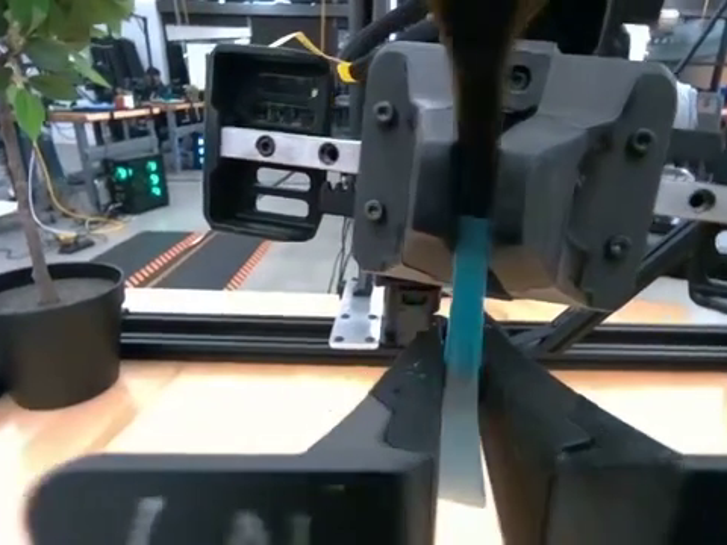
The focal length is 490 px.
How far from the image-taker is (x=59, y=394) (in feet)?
1.435

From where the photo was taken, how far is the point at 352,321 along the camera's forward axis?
53.1 centimetres

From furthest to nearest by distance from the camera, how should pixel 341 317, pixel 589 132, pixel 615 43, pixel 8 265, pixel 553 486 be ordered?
1. pixel 8 265
2. pixel 341 317
3. pixel 615 43
4. pixel 589 132
5. pixel 553 486

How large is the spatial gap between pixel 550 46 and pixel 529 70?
24 millimetres

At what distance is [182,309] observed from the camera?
1.957 feet

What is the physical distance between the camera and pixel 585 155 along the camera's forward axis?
0.110m

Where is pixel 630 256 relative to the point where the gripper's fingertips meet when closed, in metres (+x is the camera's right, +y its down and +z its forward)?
(0.046, -0.024, 0.008)

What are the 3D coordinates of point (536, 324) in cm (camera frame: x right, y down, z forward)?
(19.2, 5.8, 52.7)

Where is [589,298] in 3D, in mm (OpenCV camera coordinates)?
(58, 7, 121)

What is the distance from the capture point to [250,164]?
0.162 metres

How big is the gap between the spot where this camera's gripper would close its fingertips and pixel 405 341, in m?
0.397

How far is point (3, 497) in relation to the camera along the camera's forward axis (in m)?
0.350

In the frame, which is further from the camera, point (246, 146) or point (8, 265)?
point (8, 265)

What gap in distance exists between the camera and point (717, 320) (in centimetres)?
53.8

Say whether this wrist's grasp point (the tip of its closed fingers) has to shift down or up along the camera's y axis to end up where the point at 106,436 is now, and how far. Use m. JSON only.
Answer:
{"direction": "down", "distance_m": 0.111}

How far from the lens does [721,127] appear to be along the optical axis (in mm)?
126

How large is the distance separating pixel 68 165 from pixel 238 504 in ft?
17.725

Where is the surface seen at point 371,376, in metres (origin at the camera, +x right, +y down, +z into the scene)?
(0.009, 0.101, 0.479)

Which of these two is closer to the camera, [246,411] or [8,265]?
[246,411]

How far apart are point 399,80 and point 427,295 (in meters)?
0.374

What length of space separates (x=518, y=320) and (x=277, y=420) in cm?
28.4

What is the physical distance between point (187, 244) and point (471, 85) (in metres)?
3.725

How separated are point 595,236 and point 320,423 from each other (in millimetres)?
340

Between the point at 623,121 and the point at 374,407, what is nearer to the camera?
the point at 374,407

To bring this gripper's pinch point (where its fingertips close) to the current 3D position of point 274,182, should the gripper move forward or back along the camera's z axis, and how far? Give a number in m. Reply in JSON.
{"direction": "forward", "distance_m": 0.062}

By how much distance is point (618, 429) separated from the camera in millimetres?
62

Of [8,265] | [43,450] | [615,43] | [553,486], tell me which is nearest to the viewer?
[553,486]
